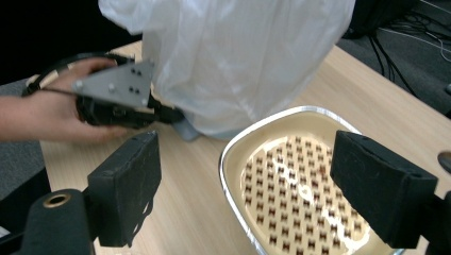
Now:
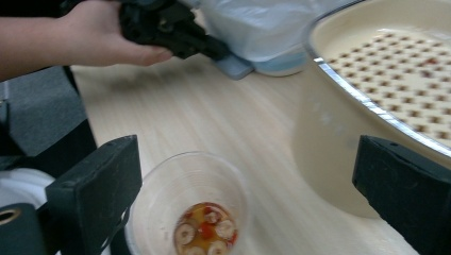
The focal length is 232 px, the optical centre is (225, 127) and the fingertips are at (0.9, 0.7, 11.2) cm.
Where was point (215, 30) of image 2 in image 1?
[168, 102]
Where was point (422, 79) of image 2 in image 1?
[312, 189]
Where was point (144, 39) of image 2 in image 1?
[99, 122]
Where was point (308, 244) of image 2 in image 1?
out of view
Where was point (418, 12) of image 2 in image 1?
[317, 125]
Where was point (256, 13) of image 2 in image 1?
[198, 105]
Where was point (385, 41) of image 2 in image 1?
[294, 146]
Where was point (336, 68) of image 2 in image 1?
[251, 174]
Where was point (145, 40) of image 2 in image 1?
[100, 123]
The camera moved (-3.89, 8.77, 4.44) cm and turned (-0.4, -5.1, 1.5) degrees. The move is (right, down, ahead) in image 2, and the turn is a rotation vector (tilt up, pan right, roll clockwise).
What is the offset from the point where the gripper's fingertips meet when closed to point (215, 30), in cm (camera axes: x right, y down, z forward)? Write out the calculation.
Match in image 1: (168, 102)
Lens distortion: small
Corrected for the turn = (168, 102) rotated by (0.4, 5.1, -1.5) degrees = (189, 102)
Parallax in y = 102 − 30 = 72 px
Pixels from centre = 102 − 127 = -25 px
Depth = (focal length × move down − pixels from centre × move ahead) ÷ parallax = (232 × 8.77 − (-25) × 4.44) ÷ 72 = (2034.64 − (-111)) ÷ 72 = 2145.64 ÷ 72 = 29.8 cm
Right of the camera = (x − centre x) × depth ÷ focal length = (215 − 225) × 29.8 ÷ 232 = -1.3 cm
Down from the camera = (y − centre y) × depth ÷ focal length = (30 − 127) × 29.8 ÷ 232 = -12.5 cm
Offset = (right, down, depth) − fingertips = (-1.3, -12.5, 29.8) − (0.9, 0.7, 11.2) = (-2.2, -13.2, 18.6) cm
Between the fingers? no
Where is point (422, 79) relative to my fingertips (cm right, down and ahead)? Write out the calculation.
Match in image 1: (312, 189)
Lens distortion: small
Corrected for the turn = (312, 189) rotated by (0.4, 5.1, -1.5) degrees = (338, 187)
Parallax in y = 187 − 79 = 108 px
Pixels from centre = 187 − 127 = 60 px
Depth = (focal length × move down − pixels from centre × move ahead) ÷ parallax = (232 × 8.77 − 60 × 4.44) ÷ 108 = (2034.64 − 266.4) ÷ 108 = 1768.24 ÷ 108 = 16.4 cm
Right of the camera ≈ 14.1 cm
Down from the camera ≈ -3.4 cm
Offset = (right, down, depth) − fingertips = (14.1, -3.4, 16.4) − (0.9, 0.7, 11.2) = (13.2, -4.1, 5.2) cm
Between the fingers? no
